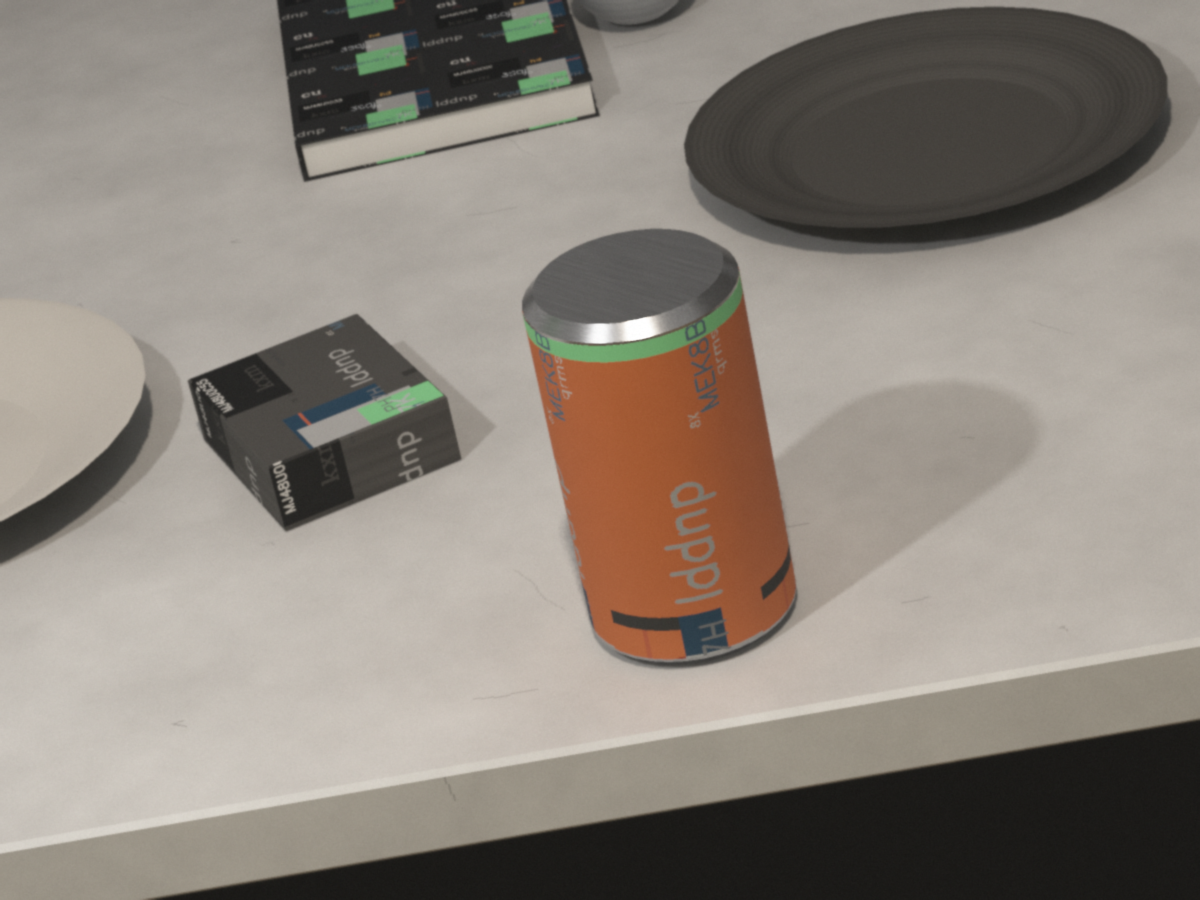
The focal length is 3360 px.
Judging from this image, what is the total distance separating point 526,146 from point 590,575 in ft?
1.255

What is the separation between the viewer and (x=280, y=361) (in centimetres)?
120.3

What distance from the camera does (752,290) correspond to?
1.241m

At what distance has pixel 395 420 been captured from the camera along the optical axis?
1154 mm

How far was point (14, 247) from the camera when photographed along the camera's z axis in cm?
138.8

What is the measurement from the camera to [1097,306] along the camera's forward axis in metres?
1.185

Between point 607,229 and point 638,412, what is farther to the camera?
point 607,229

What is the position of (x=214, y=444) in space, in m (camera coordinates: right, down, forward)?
(-0.138, -0.002, 1.204)

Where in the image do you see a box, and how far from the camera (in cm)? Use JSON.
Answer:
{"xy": [324, 421], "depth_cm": 115.9}

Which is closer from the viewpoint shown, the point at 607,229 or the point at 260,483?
the point at 260,483

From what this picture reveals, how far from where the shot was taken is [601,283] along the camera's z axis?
1002 millimetres

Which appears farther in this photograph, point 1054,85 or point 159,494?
point 1054,85

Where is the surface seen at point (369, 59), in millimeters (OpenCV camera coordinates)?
(-99, -168, 1445)

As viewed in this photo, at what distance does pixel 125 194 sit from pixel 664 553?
0.475 meters

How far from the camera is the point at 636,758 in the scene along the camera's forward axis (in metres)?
1.016

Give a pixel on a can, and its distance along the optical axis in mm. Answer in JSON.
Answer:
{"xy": [661, 444], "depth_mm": 995}

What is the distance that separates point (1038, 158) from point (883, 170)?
0.060 meters

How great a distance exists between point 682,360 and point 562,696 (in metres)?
0.121

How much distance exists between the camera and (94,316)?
4.160 ft
